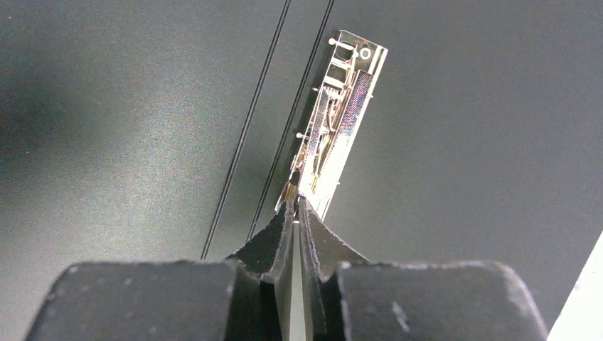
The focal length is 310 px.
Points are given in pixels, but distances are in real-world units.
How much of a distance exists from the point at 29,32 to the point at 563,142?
0.290m

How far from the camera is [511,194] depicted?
19.2 cm

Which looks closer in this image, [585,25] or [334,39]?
[334,39]

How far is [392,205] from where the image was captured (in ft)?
0.584

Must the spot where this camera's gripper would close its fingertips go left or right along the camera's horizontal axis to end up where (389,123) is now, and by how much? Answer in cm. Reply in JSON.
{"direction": "right", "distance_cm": 5.0}

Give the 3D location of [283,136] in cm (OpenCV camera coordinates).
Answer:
(-0.9, -1.8, 15.7)

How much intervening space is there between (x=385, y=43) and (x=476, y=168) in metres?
0.093

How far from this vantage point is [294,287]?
0.572 feet

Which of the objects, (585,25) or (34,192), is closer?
(34,192)

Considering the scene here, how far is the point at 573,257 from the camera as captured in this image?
0.213 metres

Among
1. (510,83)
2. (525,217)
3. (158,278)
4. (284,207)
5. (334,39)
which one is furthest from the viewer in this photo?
(525,217)

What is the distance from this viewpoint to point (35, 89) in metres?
0.132

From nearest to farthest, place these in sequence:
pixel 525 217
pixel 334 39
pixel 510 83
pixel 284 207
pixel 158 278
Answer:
pixel 158 278 → pixel 284 207 → pixel 334 39 → pixel 510 83 → pixel 525 217

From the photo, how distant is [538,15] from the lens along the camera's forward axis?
0.171 metres

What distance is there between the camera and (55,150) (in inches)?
5.46

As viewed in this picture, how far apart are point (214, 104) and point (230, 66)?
1.9cm

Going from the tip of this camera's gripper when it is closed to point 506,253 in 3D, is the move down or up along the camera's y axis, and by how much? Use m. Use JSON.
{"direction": "down", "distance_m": 0.037}

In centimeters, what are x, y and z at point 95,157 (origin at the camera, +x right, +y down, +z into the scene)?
(-9.6, -0.7, 14.2)

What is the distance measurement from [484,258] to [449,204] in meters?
0.049

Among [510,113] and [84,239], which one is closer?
[84,239]

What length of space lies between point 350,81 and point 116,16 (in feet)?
0.362

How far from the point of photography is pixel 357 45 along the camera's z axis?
15.5 cm

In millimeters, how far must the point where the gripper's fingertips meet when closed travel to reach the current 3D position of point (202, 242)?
55

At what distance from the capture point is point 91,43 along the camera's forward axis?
0.133 meters

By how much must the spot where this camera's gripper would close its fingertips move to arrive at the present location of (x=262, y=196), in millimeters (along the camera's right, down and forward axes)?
(-18, -4, 12)

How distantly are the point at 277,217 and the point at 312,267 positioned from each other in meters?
0.047

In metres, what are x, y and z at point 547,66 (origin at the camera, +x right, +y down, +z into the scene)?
(0.146, -0.062, 0.179)
